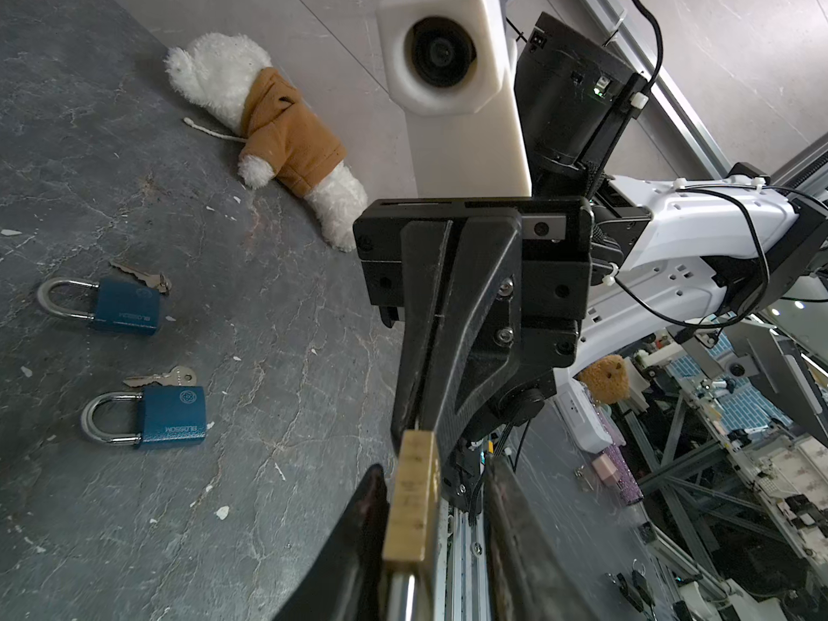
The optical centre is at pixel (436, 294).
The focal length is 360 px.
Estimate where the lock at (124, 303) is relative to the camera in 3D, returning x, y, z in cm with axes x right, y down, z forward.
(-22.0, 1.5, 25.4)
Report x, y, z in cm for the small key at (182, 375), relative to the camera, with axes x right, y down, z forward.
(-18.7, 6.4, 26.4)
